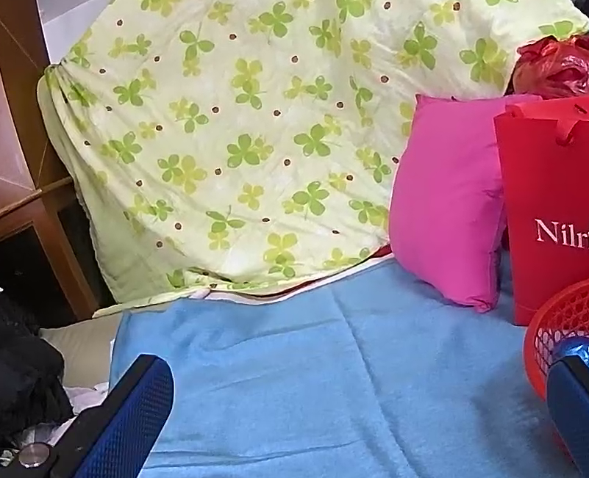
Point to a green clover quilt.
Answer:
(283, 71)

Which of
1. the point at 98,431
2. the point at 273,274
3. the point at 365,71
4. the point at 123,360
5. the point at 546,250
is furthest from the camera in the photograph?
the point at 273,274

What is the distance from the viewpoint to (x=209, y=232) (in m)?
1.165

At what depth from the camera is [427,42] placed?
0.853 meters

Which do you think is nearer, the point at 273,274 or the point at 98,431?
the point at 98,431

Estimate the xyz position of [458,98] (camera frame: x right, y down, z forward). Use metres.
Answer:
(0.337, -0.295, 0.864)

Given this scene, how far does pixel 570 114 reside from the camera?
50.5cm

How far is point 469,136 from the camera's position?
0.701 metres

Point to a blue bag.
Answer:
(586, 357)

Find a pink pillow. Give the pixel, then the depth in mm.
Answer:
(446, 205), 724 mm

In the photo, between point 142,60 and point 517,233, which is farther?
point 142,60

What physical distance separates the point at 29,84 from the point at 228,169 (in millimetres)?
685

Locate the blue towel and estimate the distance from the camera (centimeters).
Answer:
[343,424], 56.8 centimeters

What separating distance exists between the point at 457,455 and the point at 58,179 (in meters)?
1.238

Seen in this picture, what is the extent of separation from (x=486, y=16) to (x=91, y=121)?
1.066 m

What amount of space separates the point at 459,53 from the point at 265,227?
65.3 centimetres

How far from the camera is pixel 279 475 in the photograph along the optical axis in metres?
0.521

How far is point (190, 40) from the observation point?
1175 mm

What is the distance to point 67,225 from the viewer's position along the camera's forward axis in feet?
3.884

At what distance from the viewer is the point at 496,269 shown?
70.0cm

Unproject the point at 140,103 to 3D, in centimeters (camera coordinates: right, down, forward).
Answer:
(-44.9, -38.0, 120.3)
